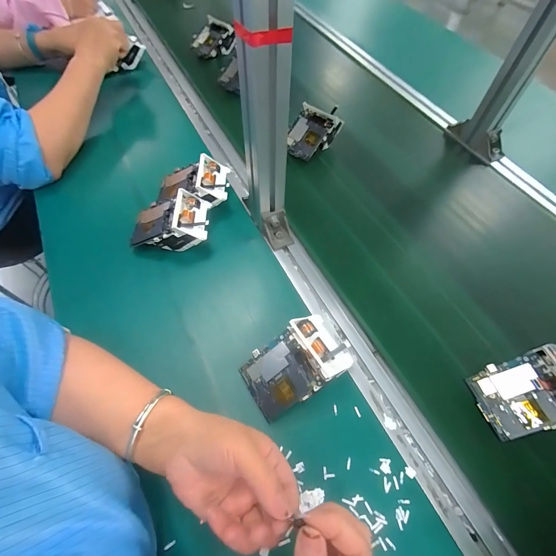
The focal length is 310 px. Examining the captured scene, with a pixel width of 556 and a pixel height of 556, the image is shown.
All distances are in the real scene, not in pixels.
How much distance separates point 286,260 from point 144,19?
88.8 centimetres

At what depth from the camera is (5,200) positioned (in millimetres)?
636

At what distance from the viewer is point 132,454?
263 millimetres

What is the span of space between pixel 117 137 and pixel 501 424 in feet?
2.47

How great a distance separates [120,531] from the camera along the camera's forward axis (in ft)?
0.69

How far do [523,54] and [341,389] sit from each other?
1.847 feet

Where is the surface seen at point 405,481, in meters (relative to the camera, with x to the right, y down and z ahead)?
(0.132, 0.211, 0.320)

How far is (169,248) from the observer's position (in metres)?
0.45

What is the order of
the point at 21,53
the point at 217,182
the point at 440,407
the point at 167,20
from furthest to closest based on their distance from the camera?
the point at 167,20, the point at 21,53, the point at 217,182, the point at 440,407

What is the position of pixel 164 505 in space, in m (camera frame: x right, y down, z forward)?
(-0.111, 0.224, 0.304)

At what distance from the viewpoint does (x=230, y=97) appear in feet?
2.23

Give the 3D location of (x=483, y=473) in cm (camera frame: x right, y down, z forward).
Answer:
(24.4, 23.2, 36.7)

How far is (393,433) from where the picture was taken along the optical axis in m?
0.34

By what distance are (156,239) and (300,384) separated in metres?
0.27

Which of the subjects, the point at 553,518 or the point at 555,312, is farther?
the point at 555,312

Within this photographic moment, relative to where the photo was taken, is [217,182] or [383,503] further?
[217,182]

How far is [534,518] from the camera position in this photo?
0.34 m

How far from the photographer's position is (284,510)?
0.713 ft

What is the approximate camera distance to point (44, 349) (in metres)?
0.27

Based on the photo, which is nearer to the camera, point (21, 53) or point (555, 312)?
point (555, 312)

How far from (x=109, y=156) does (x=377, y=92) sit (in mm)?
609

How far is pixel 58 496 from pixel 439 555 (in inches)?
12.96

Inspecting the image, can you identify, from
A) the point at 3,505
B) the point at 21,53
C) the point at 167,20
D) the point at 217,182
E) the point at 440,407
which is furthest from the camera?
the point at 167,20
